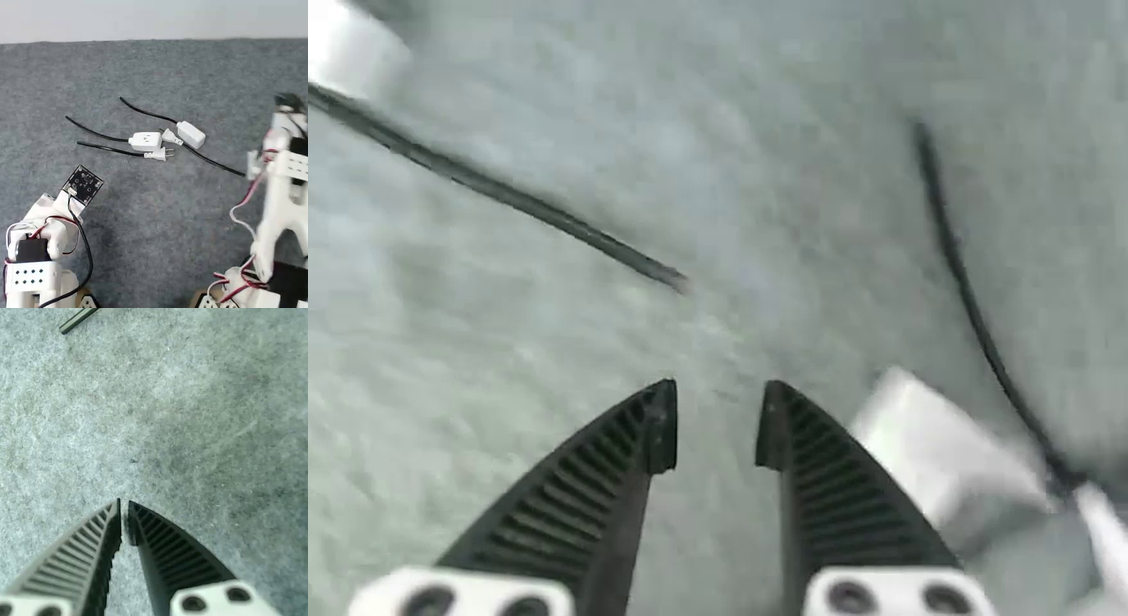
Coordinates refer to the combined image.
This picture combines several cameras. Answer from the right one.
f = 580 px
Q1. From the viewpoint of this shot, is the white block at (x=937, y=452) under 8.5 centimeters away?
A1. No.

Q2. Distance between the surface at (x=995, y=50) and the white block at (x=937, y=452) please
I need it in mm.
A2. approx 128 millimeters

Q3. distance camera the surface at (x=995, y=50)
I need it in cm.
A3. Roughly 17.5 centimeters.

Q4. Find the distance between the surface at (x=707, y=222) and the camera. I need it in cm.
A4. 18.1 centimeters.

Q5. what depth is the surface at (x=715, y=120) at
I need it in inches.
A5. Close to 6.9 inches.

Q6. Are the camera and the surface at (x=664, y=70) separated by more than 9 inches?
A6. No.

